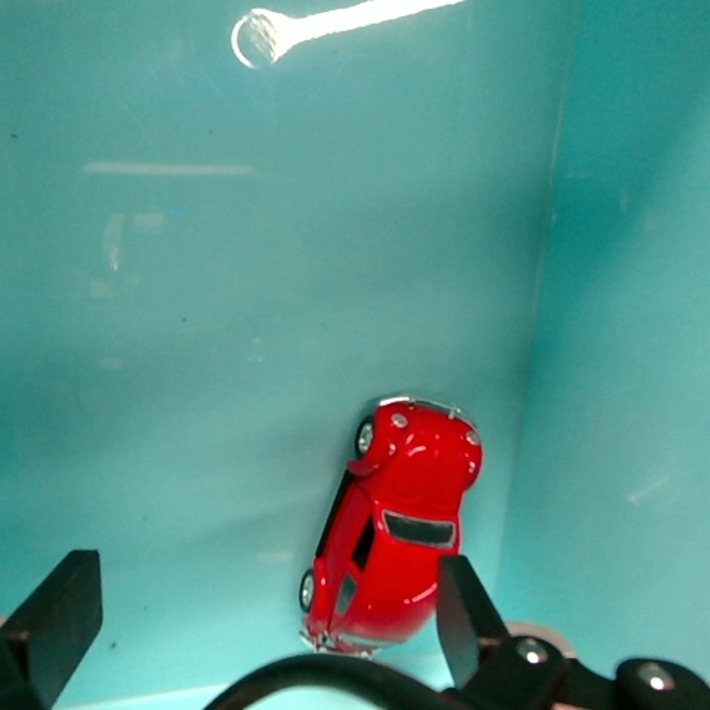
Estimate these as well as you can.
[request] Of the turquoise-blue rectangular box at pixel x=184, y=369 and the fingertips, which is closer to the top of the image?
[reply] The turquoise-blue rectangular box at pixel x=184, y=369
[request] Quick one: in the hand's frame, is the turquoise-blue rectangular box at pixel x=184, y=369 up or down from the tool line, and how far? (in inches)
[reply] Up by 2.0 inches
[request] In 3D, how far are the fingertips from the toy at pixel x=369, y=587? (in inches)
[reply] About 2.4 inches
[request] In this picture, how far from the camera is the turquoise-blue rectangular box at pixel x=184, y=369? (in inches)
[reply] About 7.9 inches
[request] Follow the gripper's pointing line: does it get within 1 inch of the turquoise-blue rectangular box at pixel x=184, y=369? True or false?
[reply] False
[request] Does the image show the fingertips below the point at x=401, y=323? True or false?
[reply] True
